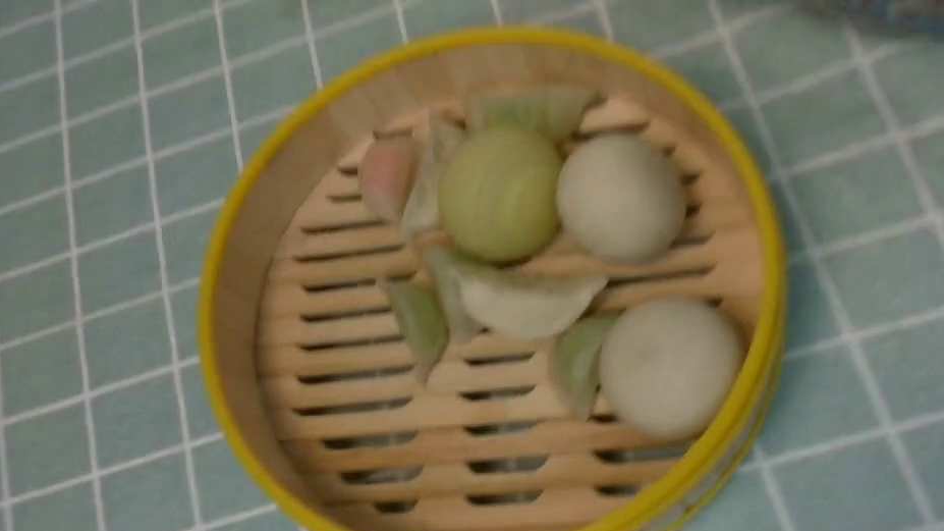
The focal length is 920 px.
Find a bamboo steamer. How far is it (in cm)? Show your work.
Pixel: (451, 462)
Endpoints: (200, 305), (784, 305)
Span in the image = 784 - 200 = 584 px
Actual span ≈ 21.9 cm
Distance = focal length · actual span / span in the image = 920 · 21.9 / 584 = 34.5 cm
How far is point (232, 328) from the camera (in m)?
0.373
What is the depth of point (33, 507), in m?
0.415
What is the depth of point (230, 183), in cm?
44.3
